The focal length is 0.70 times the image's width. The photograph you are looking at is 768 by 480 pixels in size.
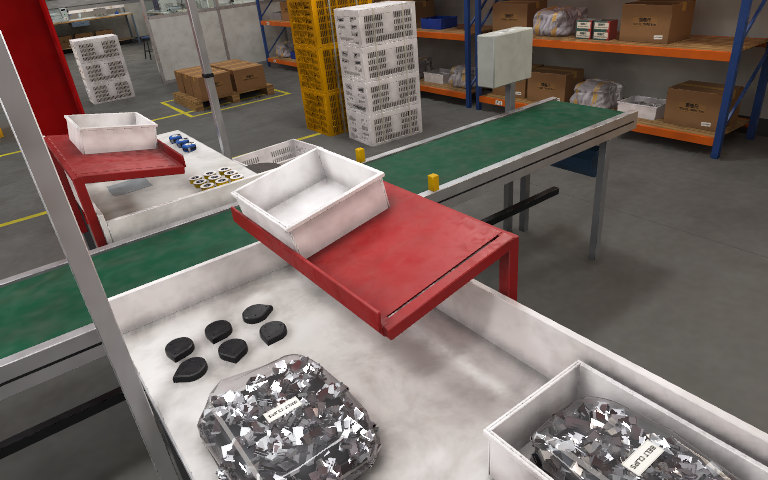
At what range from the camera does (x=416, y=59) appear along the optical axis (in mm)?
4878

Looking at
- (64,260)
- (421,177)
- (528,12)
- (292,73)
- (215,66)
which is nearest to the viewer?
(64,260)

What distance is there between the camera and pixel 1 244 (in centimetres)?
378.4

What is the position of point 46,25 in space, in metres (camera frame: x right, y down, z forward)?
(-2.216, -1.408, 3.541)

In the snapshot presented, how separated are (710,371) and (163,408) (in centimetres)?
199.0

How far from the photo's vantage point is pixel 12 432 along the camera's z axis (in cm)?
215.7

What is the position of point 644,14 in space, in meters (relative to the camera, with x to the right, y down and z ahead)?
(2.009, -1.739, 4.158)

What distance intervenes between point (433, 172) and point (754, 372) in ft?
4.79

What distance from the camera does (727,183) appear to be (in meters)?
3.58

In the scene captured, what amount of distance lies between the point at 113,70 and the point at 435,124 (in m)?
5.24

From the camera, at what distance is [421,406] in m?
1.11

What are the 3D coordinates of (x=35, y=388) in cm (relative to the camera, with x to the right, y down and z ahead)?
(-154.0, 65.6, 238.2)

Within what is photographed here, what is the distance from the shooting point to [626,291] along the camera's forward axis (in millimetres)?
2619

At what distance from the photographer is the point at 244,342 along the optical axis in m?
1.33

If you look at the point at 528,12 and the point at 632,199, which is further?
the point at 528,12

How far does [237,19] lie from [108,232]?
8.41 metres

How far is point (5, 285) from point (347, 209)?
1.19m

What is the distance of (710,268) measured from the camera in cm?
272.6

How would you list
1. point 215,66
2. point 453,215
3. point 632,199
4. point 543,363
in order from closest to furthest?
1. point 543,363
2. point 453,215
3. point 632,199
4. point 215,66

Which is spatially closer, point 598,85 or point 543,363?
point 543,363

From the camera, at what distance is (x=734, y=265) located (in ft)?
8.96

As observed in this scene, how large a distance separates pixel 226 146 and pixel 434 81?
13.513 feet
